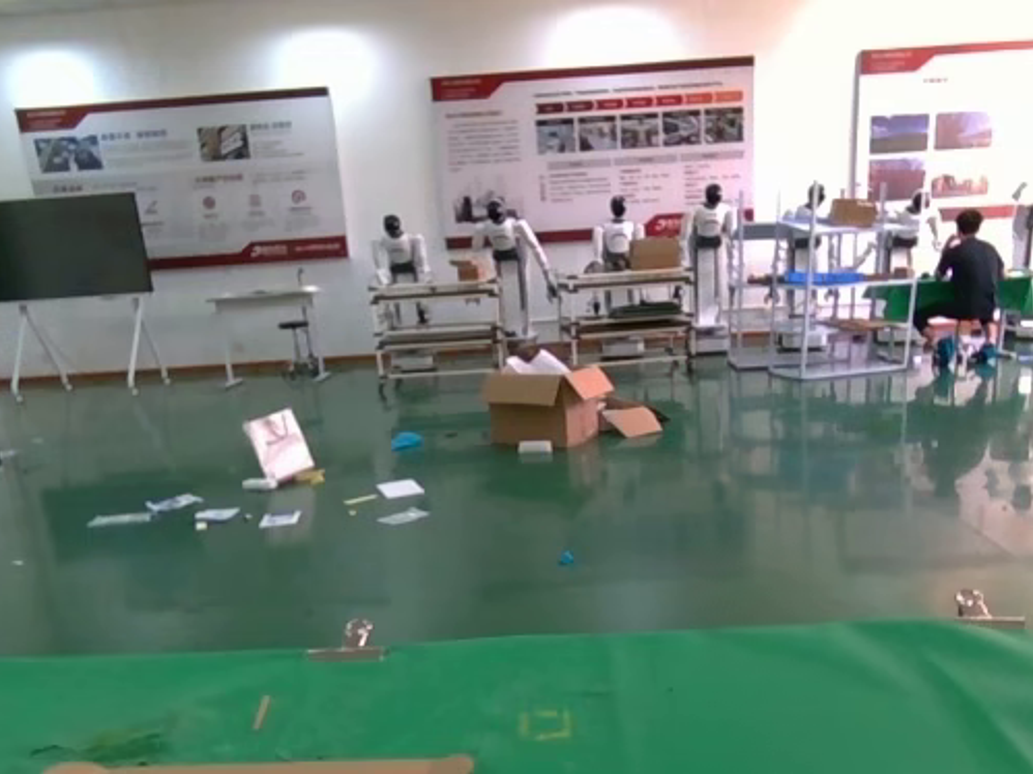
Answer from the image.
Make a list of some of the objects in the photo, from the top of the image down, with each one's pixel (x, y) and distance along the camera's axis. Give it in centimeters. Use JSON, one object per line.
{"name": "wall poster board", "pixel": [555, 145], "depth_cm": 637.8}
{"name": "wall poster board", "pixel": [239, 179], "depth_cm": 621.4}
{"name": "brown cardboard box", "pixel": [843, 212], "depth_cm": 582.8}
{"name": "humanoid robot", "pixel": [920, 212], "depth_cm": 618.2}
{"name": "humanoid robot", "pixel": [709, 232], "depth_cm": 654.2}
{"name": "humanoid robot", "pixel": [613, 239], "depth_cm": 658.8}
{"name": "humanoid robot", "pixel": [512, 243], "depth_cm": 655.9}
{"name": "brown cardboard box", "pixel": [655, 253], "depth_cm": 661.0}
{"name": "humanoid robot", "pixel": [400, 257], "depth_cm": 651.4}
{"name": "white table", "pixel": [303, 299], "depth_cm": 658.1}
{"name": "brown cardboard box", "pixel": [562, 410], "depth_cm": 415.6}

